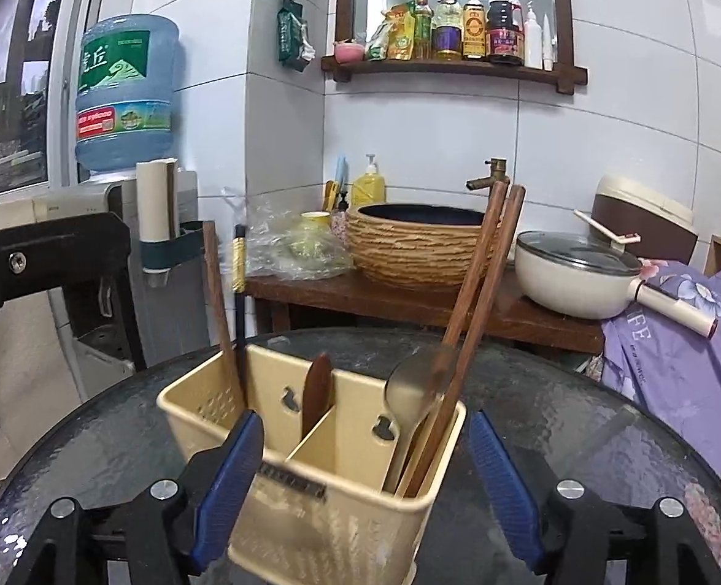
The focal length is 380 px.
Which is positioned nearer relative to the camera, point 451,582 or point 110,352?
point 451,582

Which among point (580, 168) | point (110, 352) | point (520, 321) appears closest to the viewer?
point (520, 321)

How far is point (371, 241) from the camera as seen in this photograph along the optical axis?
2.484ft

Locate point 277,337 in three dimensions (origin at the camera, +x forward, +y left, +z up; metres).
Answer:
(0.573, 0.128, -0.069)

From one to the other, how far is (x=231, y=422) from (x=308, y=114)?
3.366 feet

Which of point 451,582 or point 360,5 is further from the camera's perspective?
point 360,5

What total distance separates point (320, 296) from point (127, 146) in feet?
1.873

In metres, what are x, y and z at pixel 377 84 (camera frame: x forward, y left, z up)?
(1.034, -0.049, 0.638)

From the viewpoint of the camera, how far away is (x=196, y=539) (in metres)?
0.062

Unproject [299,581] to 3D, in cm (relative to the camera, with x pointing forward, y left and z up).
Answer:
(19.1, 4.1, -18.8)

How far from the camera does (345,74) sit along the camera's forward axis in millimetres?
1022

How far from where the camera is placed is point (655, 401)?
1.607 feet

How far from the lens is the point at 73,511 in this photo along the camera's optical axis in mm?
59

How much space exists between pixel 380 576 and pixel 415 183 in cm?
106.6

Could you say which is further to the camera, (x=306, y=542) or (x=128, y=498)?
(x=128, y=498)

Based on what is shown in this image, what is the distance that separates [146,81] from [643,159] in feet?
4.297

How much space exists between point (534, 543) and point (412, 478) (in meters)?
0.118

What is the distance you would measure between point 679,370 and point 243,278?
708 mm

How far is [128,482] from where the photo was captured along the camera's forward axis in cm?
27.7

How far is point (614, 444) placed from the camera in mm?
333

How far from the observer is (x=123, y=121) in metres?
0.655

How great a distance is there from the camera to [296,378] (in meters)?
0.213

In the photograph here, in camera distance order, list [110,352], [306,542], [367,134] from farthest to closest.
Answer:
[367,134], [110,352], [306,542]
